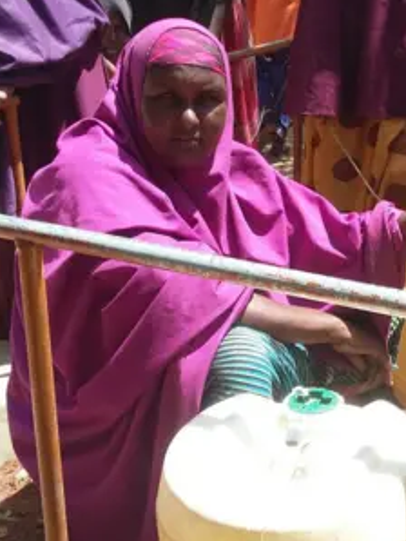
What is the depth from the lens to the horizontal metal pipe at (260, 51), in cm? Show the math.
Edge pixels: (228, 56), (292, 41)
True size across the view ≈ 26.9 cm
Size in the image = sqrt((292 - 228)^2 + (56 - 41)^2) = 66 px
Focal length ≈ 1080 px
Depth = focal length * true size / size in the image = 1080 * 26.9 / 66 = 440.2 cm
